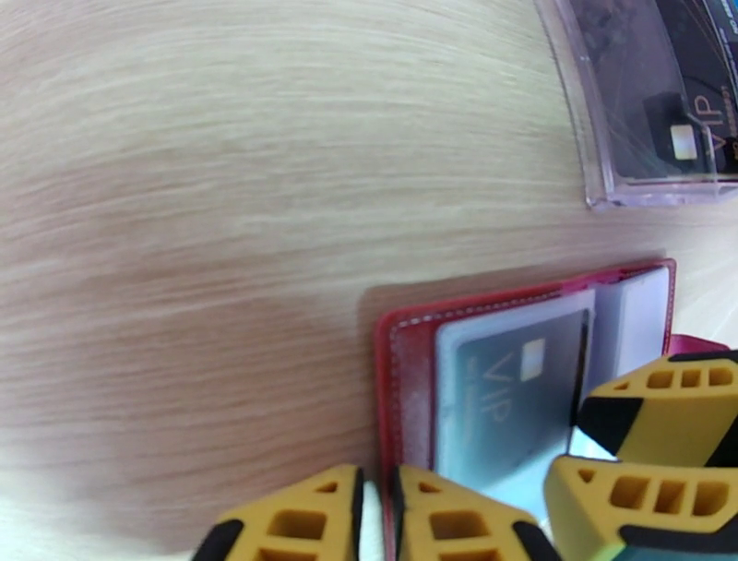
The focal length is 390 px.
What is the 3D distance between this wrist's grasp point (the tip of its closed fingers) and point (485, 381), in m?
0.04

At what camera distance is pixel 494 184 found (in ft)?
0.31

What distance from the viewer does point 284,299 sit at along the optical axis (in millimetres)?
79

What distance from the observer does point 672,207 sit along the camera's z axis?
144 mm

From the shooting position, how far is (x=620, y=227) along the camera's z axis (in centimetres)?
12.3

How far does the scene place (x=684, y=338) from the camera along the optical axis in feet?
0.49

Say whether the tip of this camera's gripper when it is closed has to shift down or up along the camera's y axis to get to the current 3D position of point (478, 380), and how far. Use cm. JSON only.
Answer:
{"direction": "up", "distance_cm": 2.5}

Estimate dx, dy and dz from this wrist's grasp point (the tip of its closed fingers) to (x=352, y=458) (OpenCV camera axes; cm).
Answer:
(-0.7, -0.5, 0.2)

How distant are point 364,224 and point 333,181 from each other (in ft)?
0.04

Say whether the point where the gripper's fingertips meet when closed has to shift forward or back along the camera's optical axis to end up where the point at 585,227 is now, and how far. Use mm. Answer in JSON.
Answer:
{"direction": "forward", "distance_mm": 23}

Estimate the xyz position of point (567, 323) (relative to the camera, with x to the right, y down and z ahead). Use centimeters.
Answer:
(5.9, 1.1, 10.6)

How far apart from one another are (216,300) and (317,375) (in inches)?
1.10

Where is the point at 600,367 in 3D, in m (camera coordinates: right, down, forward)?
(0.082, 0.029, 0.119)

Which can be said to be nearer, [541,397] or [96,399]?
[96,399]

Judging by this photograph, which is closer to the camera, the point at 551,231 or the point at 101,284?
the point at 101,284

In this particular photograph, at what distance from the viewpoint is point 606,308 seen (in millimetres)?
116

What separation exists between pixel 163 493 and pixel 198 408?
2.8 cm

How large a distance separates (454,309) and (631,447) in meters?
0.08

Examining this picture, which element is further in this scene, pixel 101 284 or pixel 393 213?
pixel 393 213

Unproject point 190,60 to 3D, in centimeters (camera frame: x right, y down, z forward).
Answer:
(-3.7, -4.7, 6.2)

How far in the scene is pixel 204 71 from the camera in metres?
0.06

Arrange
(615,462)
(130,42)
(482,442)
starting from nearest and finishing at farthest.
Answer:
(130,42) → (615,462) → (482,442)

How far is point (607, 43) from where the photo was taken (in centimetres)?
8.7

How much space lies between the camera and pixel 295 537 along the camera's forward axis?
72 mm

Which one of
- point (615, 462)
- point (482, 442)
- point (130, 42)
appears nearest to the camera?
point (130, 42)

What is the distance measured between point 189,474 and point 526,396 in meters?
0.09

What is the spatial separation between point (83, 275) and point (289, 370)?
50 millimetres
